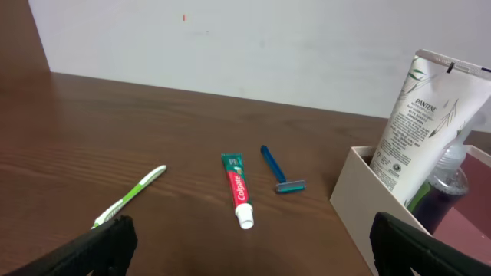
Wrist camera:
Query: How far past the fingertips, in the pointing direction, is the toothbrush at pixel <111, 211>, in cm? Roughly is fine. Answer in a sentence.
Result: Counting only the direction the gripper points, the toothbrush at pixel <111, 211> is ahead of the jaw tips by 15 cm.
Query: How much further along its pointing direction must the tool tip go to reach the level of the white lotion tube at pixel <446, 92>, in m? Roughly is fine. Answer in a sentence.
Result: The remaining forward travel before the fingers are even with the white lotion tube at pixel <446, 92> is 0.13 m.
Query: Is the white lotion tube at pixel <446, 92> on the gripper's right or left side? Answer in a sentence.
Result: To center on the white lotion tube at pixel <446, 92>, the arm must translate right.
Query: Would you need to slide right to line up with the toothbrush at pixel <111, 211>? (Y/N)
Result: N.
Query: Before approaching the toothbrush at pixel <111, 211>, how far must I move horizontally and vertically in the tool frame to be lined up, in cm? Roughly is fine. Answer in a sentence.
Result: Aligning the claw with the toothbrush at pixel <111, 211> in the gripper's own frame takes 16 cm to the left and 13 cm down.
